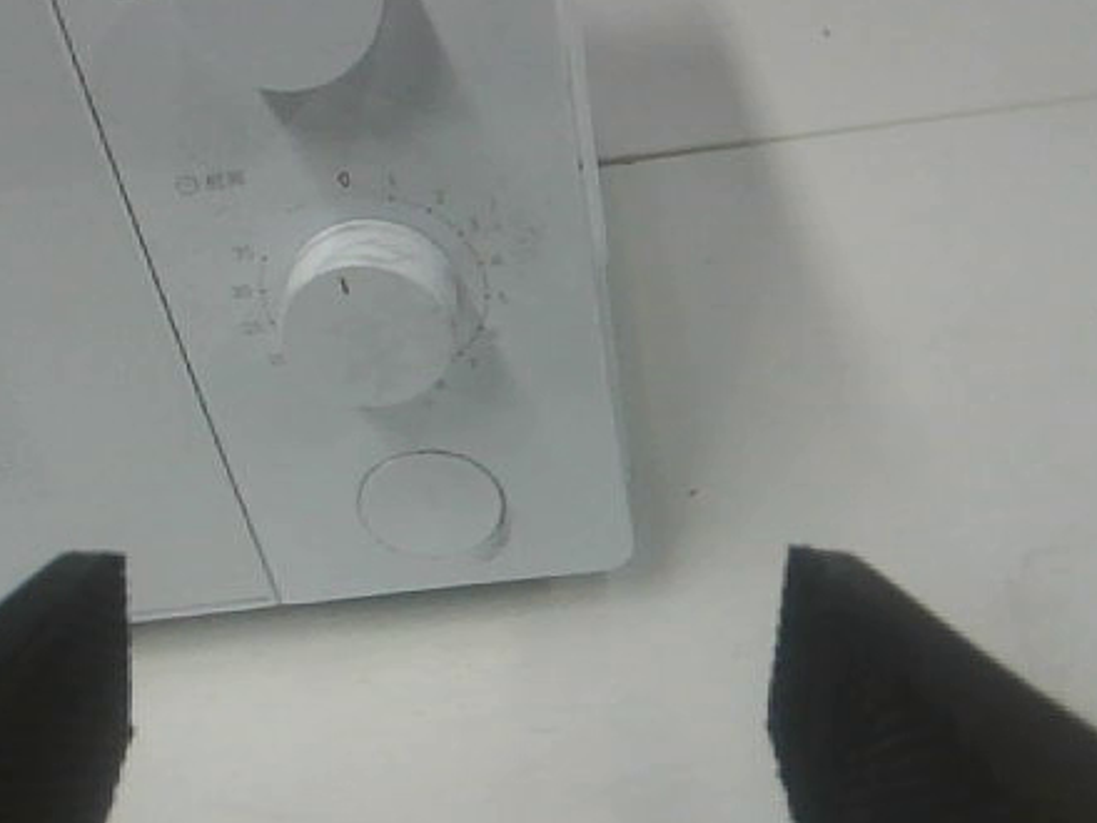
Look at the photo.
1. how far away is the round button @ (432, 502) from the camera in this shot
(Unit: centimetres) A rough figure will do.
30cm
2. Is the smaller timer knob @ (370, 312) small enough across to fit a 6.7cm opening? Write 1 for yes and 0 for no.
1
3. Would the round button @ (432, 502) go between two walls 2cm apart? Write 1 for yes and 0 for no.
0
